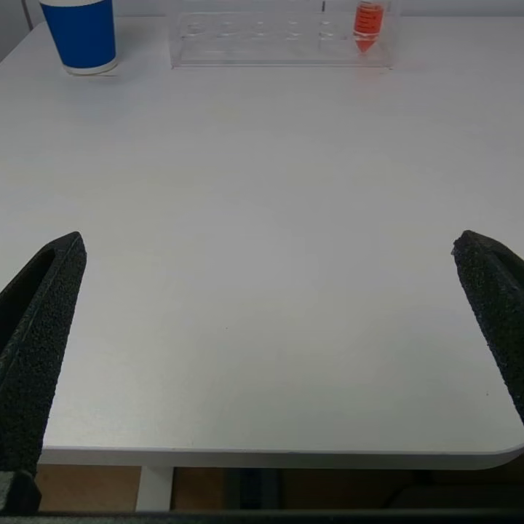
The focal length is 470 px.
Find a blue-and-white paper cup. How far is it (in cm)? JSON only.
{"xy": [83, 48], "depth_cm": 48.7}
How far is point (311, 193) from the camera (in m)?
0.349
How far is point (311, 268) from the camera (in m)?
0.293
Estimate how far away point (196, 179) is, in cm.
36.4
